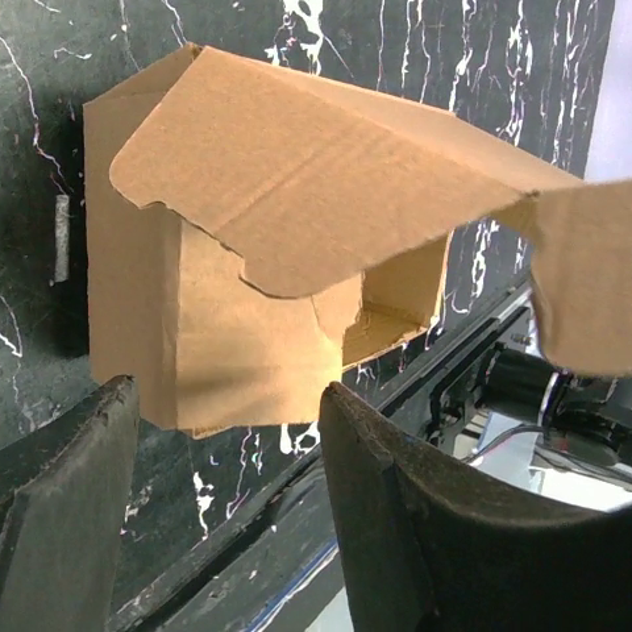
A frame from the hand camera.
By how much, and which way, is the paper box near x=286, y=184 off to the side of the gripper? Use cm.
Around 1.2 centimetres to the right.
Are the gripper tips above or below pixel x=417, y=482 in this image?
In the image, the gripper tips are above pixel x=417, y=482.
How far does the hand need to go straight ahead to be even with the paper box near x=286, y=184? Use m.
0.006 metres from the fingertips.
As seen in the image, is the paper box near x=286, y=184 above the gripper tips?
Yes.
